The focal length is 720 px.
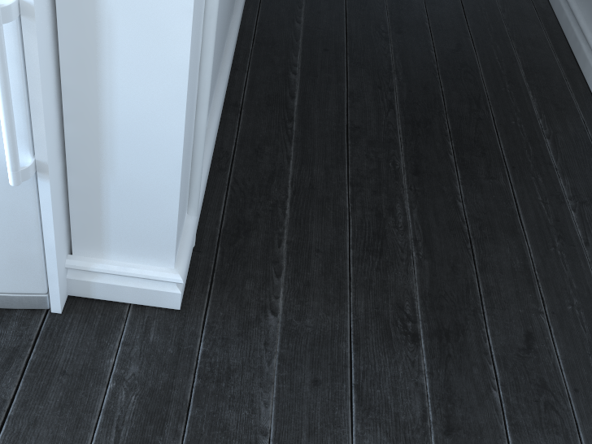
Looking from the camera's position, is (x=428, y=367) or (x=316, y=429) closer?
(x=316, y=429)

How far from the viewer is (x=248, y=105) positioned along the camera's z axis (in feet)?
7.46

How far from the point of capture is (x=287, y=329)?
169cm

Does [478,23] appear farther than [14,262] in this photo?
Yes

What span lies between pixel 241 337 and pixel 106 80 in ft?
2.24

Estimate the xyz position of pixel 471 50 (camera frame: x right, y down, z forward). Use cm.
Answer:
(69, -68, 276)

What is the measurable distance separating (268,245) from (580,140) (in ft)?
4.08

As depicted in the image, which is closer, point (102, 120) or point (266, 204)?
point (102, 120)

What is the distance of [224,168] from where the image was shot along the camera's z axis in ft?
6.71

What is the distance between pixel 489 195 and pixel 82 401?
1290mm

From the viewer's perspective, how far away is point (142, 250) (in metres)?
1.57

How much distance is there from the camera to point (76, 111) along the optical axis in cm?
131

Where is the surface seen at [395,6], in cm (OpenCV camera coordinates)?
(41, -89, 291)

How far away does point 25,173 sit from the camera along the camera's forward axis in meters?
1.29

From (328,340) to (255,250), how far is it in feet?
1.02

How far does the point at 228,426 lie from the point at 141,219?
46 centimetres

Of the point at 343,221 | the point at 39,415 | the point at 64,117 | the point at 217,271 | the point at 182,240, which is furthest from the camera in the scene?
the point at 343,221

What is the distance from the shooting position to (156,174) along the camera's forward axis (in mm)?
1414

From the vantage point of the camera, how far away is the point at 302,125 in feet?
7.37

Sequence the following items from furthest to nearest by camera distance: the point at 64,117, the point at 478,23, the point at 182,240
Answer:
the point at 478,23, the point at 182,240, the point at 64,117

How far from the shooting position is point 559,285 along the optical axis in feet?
6.33

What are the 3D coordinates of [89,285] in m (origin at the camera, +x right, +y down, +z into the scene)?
(-0.46, 0.14, 1.63)

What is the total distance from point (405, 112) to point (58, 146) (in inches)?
52.3
